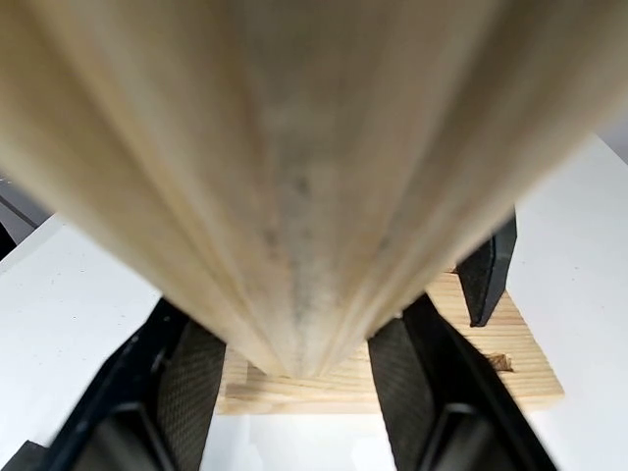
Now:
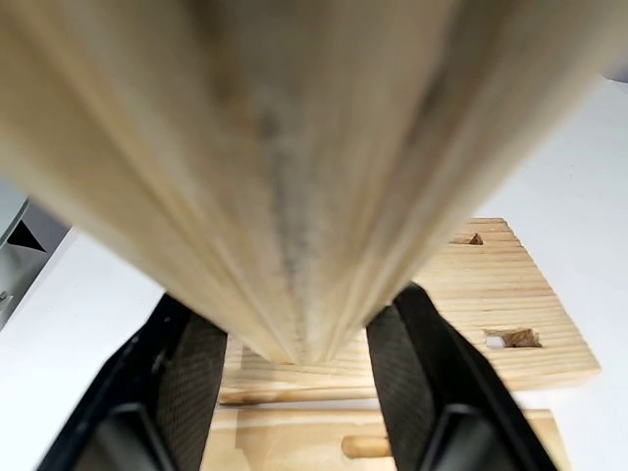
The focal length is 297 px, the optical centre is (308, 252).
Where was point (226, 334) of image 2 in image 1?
on the gripper
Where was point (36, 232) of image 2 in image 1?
out of view
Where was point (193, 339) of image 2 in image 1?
on the gripper
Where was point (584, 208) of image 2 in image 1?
[574, 333]
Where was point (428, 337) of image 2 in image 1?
on the gripper
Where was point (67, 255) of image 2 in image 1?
out of view
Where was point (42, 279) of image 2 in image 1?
out of view
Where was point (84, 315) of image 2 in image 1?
out of view
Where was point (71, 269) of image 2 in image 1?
out of view
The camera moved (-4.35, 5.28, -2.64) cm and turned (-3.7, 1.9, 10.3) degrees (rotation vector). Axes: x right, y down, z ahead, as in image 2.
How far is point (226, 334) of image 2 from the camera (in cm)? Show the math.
In image 1: it moves with the camera, so can't triangulate
Depth by eye: about 8.6 cm
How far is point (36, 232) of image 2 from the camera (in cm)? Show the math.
In image 1: out of view, so can't triangulate
Depth by eye: about 24.3 cm
